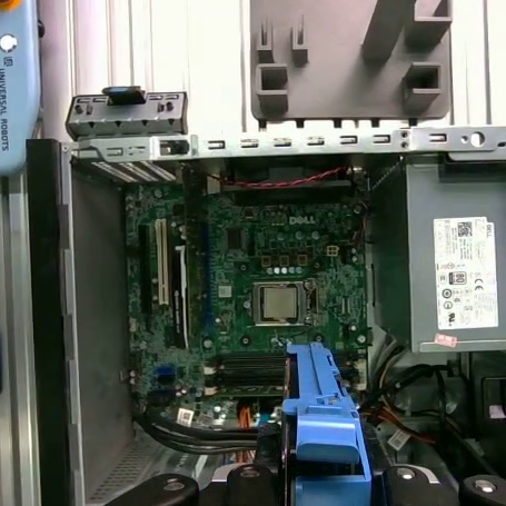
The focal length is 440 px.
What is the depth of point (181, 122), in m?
0.331
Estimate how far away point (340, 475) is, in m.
0.117
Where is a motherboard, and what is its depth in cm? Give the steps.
Pixel: (234, 280)
Edges: (129, 297), (366, 289)
Span in the image = √((366 - 129)² + (297 - 289)²) = 237 px
Actual span ≈ 24.1 cm
Depth = focal length × actual span / span in the image = 440 × 24.1 / 237 = 44.7 cm
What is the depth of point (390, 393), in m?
0.444
